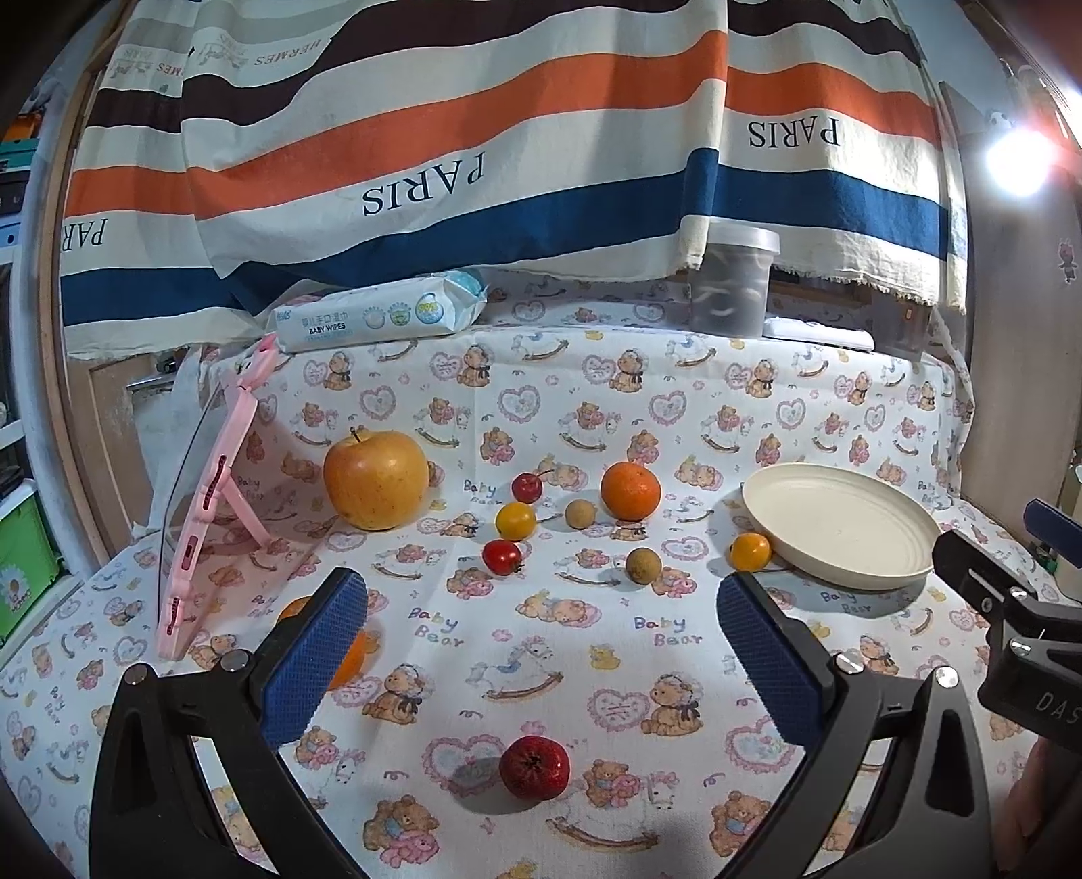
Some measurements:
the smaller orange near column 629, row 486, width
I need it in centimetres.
5.0 cm wide.
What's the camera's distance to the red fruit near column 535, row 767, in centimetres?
Looks like 12.0 cm.
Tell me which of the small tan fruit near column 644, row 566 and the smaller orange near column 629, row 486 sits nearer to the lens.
The small tan fruit is in front.
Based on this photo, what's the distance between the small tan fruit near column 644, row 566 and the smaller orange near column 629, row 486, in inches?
About 3.2 in.
